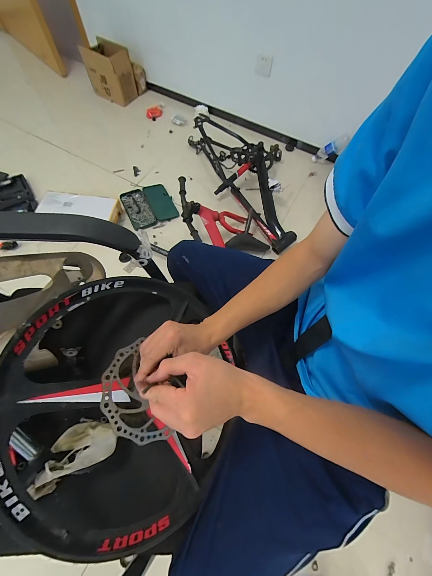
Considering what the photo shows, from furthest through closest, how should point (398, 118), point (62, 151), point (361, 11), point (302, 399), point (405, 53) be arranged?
point (62, 151) > point (405, 53) > point (361, 11) > point (302, 399) > point (398, 118)

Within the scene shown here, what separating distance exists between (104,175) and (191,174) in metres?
0.49

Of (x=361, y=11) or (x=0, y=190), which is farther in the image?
(x=0, y=190)

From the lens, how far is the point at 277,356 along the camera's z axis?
46.3 cm

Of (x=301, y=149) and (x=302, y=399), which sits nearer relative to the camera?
(x=302, y=399)

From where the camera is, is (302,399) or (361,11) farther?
(361,11)

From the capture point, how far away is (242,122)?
4.947 ft

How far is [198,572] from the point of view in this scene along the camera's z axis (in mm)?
337

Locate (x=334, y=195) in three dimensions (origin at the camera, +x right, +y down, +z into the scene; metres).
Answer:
(0.151, -0.117, 0.300)

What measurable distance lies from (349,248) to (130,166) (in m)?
1.39

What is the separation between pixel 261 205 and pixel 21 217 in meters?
1.20

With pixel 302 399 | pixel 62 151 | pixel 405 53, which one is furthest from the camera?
pixel 62 151

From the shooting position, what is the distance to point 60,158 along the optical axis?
143.8 cm

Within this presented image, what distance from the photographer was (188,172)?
137.0 centimetres

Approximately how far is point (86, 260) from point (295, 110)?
1.39 m

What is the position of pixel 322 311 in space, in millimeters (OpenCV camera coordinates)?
(190, 43, 419)

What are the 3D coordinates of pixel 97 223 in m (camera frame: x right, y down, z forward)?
(-0.196, -0.106, 0.390)

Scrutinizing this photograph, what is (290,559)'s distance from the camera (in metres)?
0.33

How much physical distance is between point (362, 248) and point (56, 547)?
0.51 m

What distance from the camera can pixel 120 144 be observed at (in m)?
1.37

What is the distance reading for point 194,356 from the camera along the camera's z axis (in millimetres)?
278

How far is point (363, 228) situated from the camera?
0.26 meters

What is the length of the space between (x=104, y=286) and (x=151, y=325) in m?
0.13
